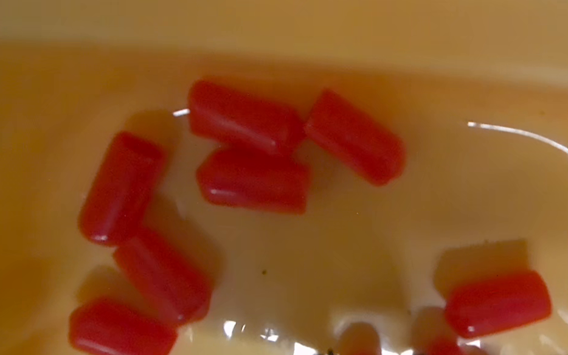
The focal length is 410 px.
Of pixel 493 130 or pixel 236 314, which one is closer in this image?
pixel 493 130

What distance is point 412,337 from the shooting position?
4.08 inches

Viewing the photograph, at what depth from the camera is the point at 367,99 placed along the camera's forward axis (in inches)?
3.43

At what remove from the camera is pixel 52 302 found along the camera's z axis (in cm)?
11.2

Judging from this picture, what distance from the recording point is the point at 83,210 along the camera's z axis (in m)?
0.102

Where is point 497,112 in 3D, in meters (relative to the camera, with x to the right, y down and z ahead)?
(0.048, -0.014, 0.083)

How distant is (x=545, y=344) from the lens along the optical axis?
98 mm

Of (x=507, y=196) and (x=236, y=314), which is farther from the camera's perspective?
(x=236, y=314)

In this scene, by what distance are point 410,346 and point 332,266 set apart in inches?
1.16

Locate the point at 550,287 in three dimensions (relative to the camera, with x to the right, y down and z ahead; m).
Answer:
(0.067, 0.026, 0.093)

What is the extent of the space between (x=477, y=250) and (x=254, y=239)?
5.4cm

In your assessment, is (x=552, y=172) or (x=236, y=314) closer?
(x=552, y=172)

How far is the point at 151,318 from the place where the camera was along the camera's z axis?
0.112m

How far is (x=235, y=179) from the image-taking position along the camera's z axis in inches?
3.64

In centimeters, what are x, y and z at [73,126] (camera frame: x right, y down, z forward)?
(-4.5, -1.1, 10.1)

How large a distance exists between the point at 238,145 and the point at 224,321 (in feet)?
0.149

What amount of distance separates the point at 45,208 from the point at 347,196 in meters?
0.068

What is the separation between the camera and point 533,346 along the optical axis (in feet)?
0.323

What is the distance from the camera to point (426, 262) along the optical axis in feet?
0.317

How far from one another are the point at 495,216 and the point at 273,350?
0.214 feet
